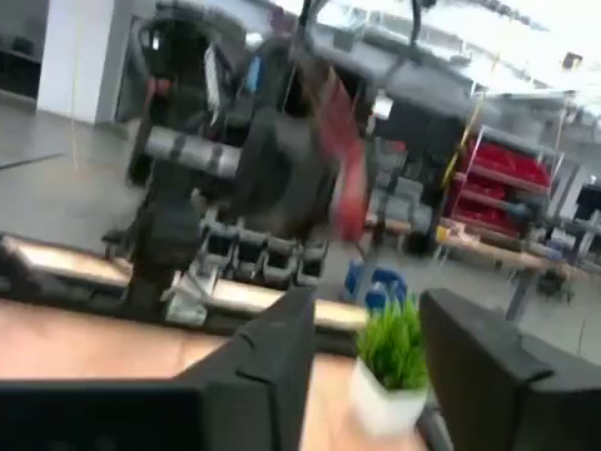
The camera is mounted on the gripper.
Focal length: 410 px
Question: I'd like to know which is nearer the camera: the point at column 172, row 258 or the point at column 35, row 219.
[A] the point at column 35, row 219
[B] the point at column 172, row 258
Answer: [B]

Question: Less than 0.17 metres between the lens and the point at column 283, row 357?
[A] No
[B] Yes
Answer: [B]

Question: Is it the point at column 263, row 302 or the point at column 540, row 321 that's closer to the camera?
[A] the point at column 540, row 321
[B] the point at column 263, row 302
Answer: [B]

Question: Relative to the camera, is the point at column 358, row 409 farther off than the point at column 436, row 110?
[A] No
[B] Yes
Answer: [A]

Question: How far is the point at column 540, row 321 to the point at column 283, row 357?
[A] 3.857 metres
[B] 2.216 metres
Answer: [A]

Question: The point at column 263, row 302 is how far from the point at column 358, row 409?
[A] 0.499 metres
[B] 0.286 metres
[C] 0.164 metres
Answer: [B]

